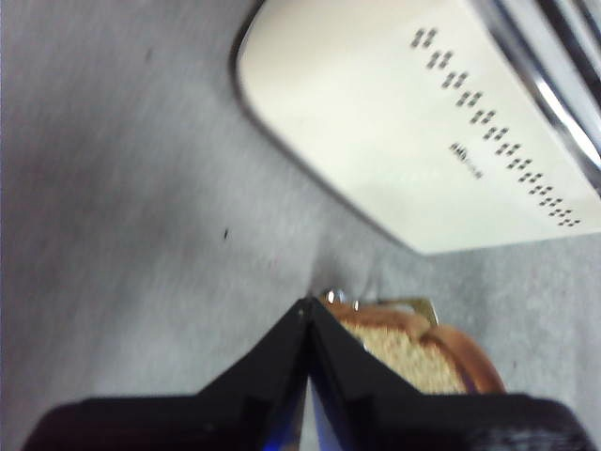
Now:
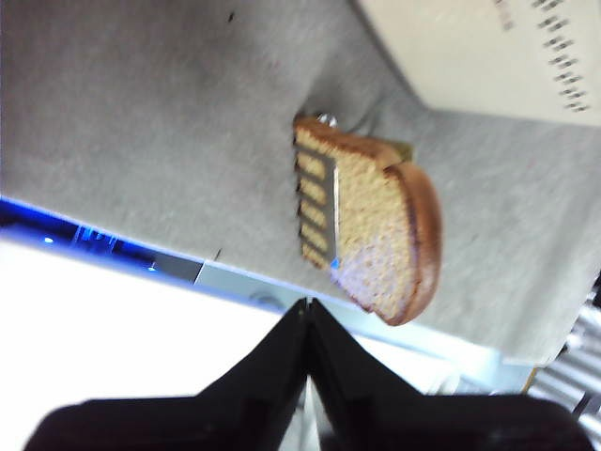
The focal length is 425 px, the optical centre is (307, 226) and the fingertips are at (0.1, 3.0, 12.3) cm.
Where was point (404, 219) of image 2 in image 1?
[460, 388]
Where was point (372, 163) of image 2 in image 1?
[403, 334]
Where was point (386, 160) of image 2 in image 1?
[417, 328]
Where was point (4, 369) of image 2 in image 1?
out of view
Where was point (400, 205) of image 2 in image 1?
[450, 374]
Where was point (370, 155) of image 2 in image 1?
[398, 327]
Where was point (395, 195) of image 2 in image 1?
[442, 365]
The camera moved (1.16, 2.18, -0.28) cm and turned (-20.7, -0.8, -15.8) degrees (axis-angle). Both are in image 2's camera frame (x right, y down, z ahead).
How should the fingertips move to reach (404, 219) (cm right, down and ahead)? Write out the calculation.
Match in image 1: (460, 388)
Lens distortion: small
Without the rotation = (460, 388) rotated by (20.7, 0.8, 15.8) degrees = (428, 262)
Disparity in y = 262 − 219 = 43 px
Pixels from centre = 262 − 226 = 36 px
Depth = (focal length × move down − pixels from centre × move ahead) / disparity = (425 × 2.18 − 36 × (-0.28)) / 43 = (926.5 − (-10.08)) / 43 = 936.58 / 43 = 21.8 cm
Right of the camera = (x − centre x) × depth / focal length = (404 − 307) × 21.8 / 425 = 5.0 cm
Down from the camera = (y − centre y) × depth / focal length = (219 − 226) × 21.8 / 425 = -0.4 cm
From the fingertips = (right, down, depth) − fingertips = (5.0, -0.4, 21.8) − (0.1, 3.0, 12.3) = (4.9, -3.4, 9.5) cm
Between the fingers? no
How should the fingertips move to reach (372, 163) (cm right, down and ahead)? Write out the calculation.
Match in image 1: (403, 334)
Lens distortion: small
Without the rotation = (403, 334) rotated by (20.7, 0.8, 15.8) degrees = (395, 202)
Disparity in y = 202 − 163 = 39 px
Pixels from centre = 202 − 226 = -24 px
Depth = (focal length × move down − pixels from centre × move ahead) / disparity = (425 × 2.18 − (-24) × (-0.28)) / 39 = (926.5 − 6.72) / 39 = 919.78 / 39 = 23.6 cm
Right of the camera = (x − centre x) × depth / focal length = (372 − 307) × 23.6 / 425 = 3.6 cm
Down from the camera = (y − centre y) × depth / focal length = (163 − 226) × 23.6 / 425 = -3.5 cm
From the fingertips = (right, down, depth) − fingertips = (3.6, -3.5, 23.6) − (0.1, 3.0, 12.3) = (3.5, -6.5, 11.3) cm
Between the fingers? no
